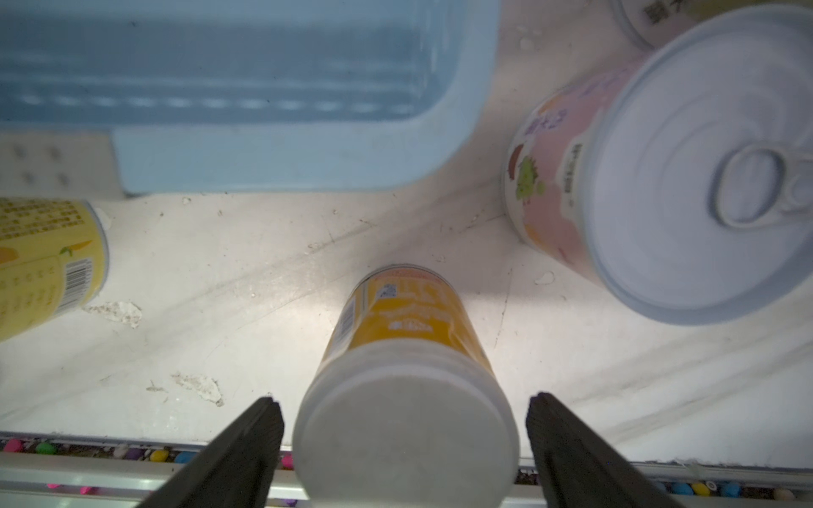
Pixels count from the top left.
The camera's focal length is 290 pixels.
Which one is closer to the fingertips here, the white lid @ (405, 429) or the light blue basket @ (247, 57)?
the white lid
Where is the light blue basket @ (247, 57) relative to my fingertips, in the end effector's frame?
67 mm left, 101 mm up, 79 mm forward
